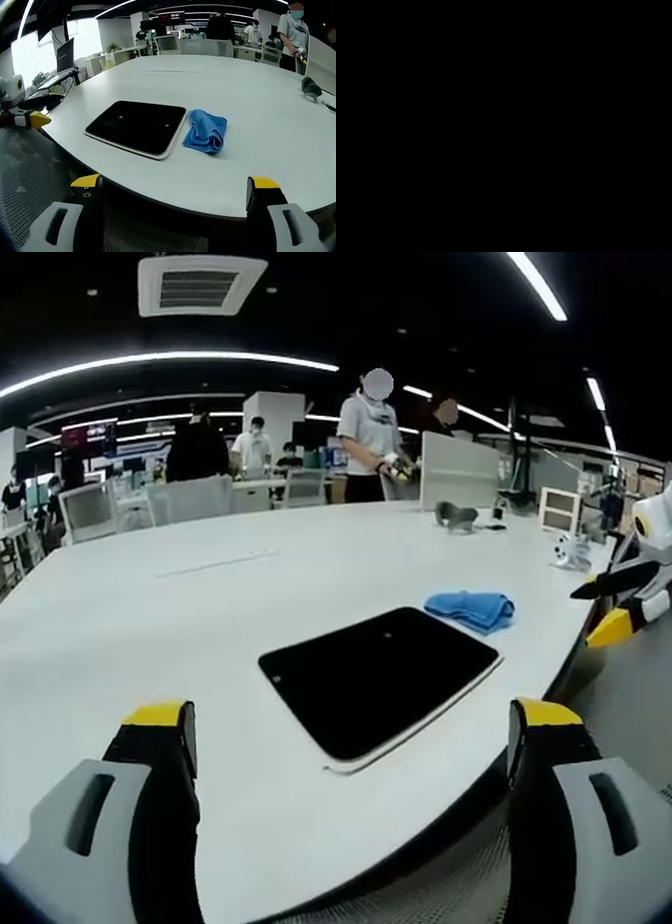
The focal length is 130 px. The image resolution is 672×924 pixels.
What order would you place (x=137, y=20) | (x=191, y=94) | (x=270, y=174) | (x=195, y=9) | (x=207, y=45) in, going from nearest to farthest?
1. (x=270, y=174)
2. (x=191, y=94)
3. (x=207, y=45)
4. (x=195, y=9)
5. (x=137, y=20)

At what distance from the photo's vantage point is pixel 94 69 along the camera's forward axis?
3.897 meters

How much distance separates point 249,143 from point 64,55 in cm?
120.9

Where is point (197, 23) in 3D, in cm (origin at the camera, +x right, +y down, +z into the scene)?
(141.4, -482.8, 467.9)

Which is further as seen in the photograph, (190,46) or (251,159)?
(190,46)

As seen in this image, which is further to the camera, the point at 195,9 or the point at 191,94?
the point at 195,9

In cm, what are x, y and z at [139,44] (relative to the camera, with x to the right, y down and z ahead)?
(-105.5, -297.4, 405.3)

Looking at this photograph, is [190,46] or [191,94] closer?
[191,94]

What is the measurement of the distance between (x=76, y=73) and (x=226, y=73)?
1.106m

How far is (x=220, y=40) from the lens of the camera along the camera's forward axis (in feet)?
3.872

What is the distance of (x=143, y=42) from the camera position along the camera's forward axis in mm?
3971

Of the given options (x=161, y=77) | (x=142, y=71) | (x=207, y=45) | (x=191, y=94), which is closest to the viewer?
(x=191, y=94)

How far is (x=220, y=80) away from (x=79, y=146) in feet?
1.741

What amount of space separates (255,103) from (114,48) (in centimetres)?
471.6

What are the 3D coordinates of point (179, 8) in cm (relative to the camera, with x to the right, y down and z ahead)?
(56.3, -561.1, 437.4)

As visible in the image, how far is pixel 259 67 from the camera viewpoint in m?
0.687

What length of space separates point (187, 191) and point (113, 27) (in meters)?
6.836

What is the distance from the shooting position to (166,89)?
1.448 feet

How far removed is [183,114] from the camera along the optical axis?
0.302 m

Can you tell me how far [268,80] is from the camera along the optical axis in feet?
1.628

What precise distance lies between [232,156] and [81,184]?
0.216m

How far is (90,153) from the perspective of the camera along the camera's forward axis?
0.236 meters

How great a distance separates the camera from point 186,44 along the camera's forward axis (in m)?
1.170
